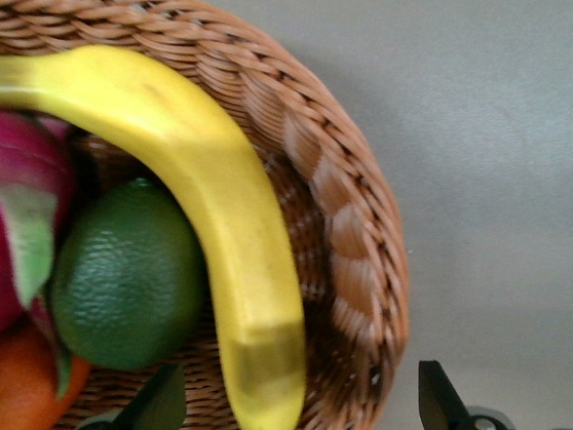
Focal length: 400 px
<question>What about the basket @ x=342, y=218, within 1 inch of the jaw tips? Return JSON.</question>
<answer>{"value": false}</answer>
<question>Determine the left-right offset of the banana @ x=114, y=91 from the fingertips. (in inches) Return JSON. Count right as positive.</question>
<answer>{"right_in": -2.8}</answer>
<question>tell me up or down in the wrist image to point at the banana
Return JSON.</question>
<answer>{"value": "up"}</answer>
<question>For this image, determine the depth of the banana. (in inches) Return JSON.</question>
<answer>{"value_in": 5.9}</answer>
